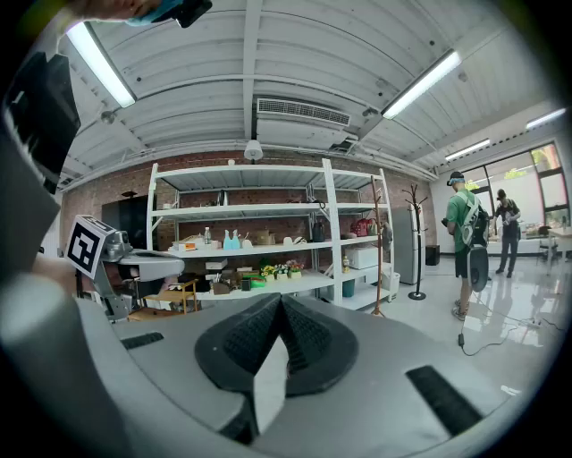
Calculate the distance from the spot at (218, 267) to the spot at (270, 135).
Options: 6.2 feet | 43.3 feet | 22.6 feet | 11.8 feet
6.2 feet
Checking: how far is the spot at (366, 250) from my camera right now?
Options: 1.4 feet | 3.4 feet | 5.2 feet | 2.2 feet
5.2 feet
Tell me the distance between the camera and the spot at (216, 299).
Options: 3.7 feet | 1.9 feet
3.7 feet
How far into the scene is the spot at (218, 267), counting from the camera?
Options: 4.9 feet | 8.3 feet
4.9 feet
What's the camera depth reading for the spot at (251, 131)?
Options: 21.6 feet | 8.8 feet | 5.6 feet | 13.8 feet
5.6 feet
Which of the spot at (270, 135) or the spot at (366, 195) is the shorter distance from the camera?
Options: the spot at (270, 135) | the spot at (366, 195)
the spot at (270, 135)
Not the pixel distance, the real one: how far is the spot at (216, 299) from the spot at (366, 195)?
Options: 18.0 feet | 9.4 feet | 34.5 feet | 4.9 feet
9.4 feet
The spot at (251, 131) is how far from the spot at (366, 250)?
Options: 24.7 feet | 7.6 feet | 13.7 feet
7.6 feet
